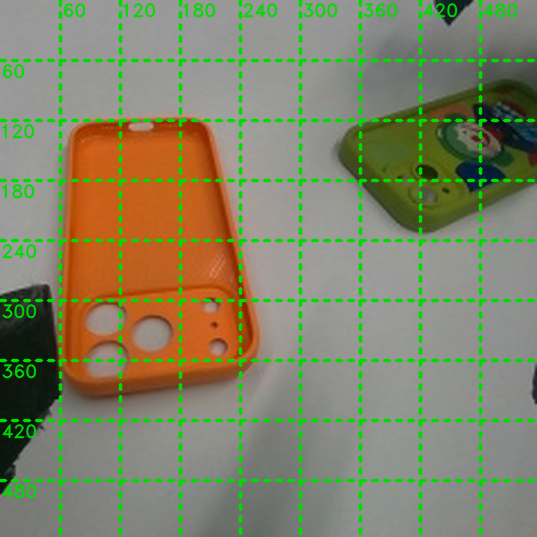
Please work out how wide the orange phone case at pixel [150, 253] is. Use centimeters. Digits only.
7.7
